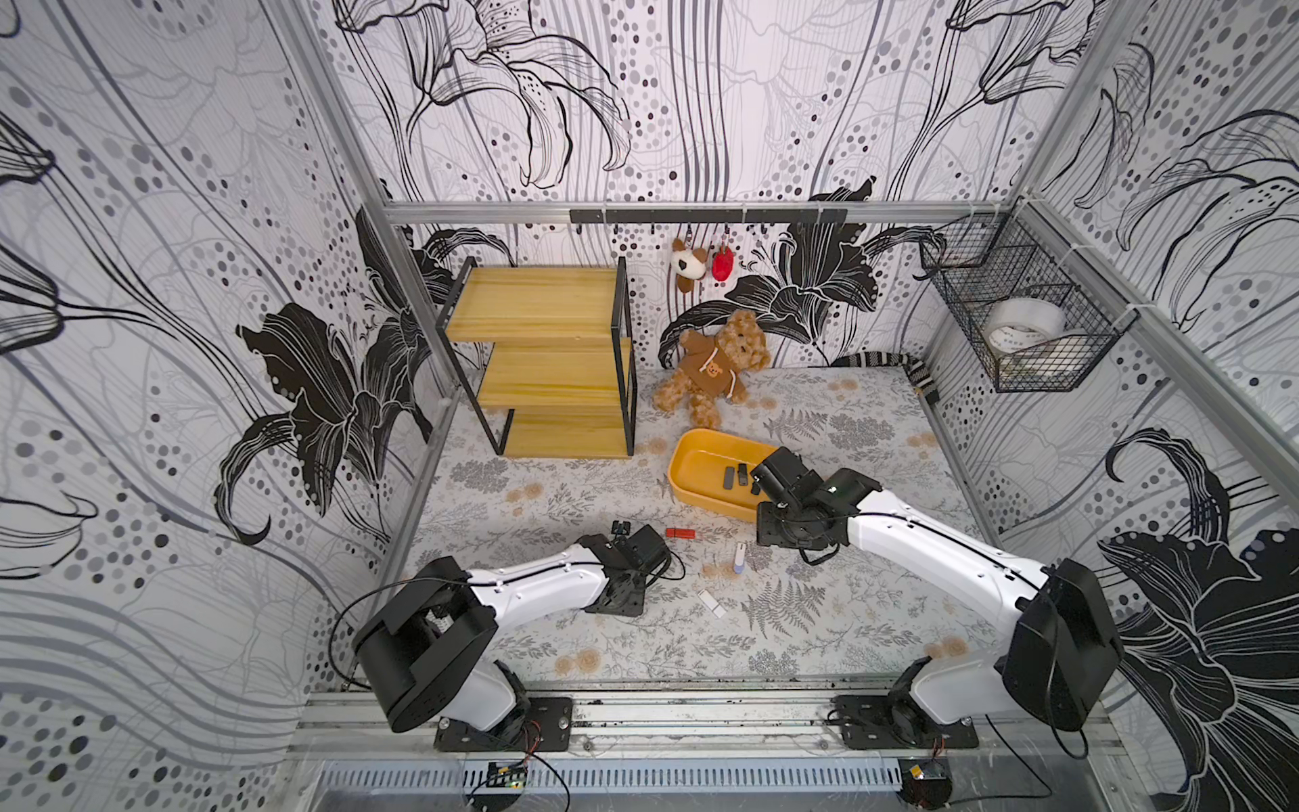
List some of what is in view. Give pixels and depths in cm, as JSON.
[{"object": "wooden shelf black frame", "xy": [544, 355], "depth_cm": 103.9}, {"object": "striped black white plush tail", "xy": [913, 365], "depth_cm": 123.4}, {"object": "black wire basket", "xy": [1037, 307], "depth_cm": 72.6}, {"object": "black hook rail", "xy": [576, 215], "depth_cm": 92.0}, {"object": "small circuit board", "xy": [495, 774], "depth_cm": 72.8}, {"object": "white tape roll", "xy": [1011, 325], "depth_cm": 79.4}]
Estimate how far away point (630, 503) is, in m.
1.007
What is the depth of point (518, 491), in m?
1.028
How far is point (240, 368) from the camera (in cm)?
64.3
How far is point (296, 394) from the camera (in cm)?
74.9
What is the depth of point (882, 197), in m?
0.947
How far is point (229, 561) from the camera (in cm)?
64.3
